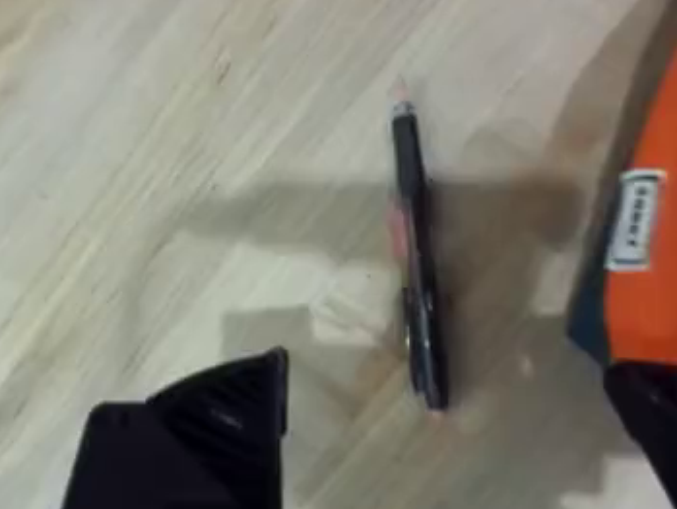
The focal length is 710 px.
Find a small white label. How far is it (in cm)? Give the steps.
Pixel: (631, 218)
Endpoints: (626, 271), (642, 170)
Size in the image = √((642 − 626)² + (271 − 170)²) = 102 px
Actual size ≈ 3.9 cm
Depth = focal length × actual size / size in the image = 710 × 3.9 / 102 = 27.1 cm
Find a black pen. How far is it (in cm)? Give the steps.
Pixel: (419, 259)
Endpoints: (403, 99), (430, 409)
Size in the image = √((430 − 403)² + (409 − 99)²) = 311 px
Actual size ≈ 13.8 cm
Depth = focal length × actual size / size in the image = 710 × 13.8 / 311 = 31.5 cm
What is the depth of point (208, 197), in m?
0.33
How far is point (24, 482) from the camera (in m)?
0.34
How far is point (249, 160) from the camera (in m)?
0.33
